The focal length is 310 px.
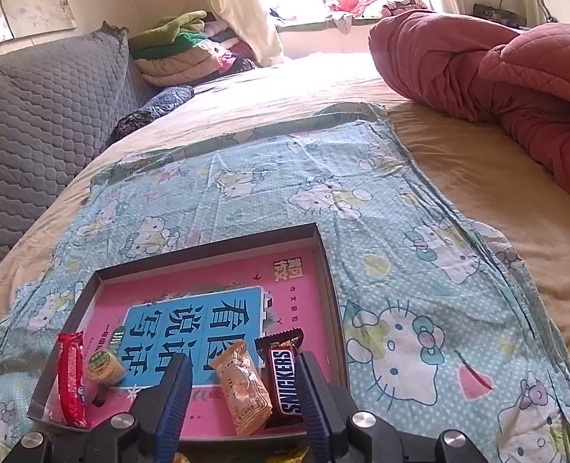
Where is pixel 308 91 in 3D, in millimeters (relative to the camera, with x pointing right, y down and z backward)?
(85, -446, -924)

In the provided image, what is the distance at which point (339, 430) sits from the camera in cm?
6.9

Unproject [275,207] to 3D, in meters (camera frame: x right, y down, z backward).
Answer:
(-0.013, -0.035, -0.446)

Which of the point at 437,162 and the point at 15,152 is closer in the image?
the point at 437,162

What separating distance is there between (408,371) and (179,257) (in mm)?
282

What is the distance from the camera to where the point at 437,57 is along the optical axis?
0.547 metres

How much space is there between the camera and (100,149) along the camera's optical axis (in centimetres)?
106.6

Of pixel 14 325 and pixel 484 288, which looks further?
pixel 14 325

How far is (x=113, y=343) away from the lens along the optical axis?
0.956 feet

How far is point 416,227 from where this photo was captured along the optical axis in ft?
1.182

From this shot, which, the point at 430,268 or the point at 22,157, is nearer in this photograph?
the point at 430,268

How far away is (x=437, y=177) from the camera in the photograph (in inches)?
17.22

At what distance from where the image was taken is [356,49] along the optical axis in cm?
243.2

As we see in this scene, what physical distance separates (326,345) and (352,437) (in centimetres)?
18.4

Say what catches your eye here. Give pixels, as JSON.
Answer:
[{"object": "tray", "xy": [325, 281]}]

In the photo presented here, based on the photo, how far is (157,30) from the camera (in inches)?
57.97

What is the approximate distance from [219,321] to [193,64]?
1.766 meters

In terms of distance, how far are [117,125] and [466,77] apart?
50.29 inches
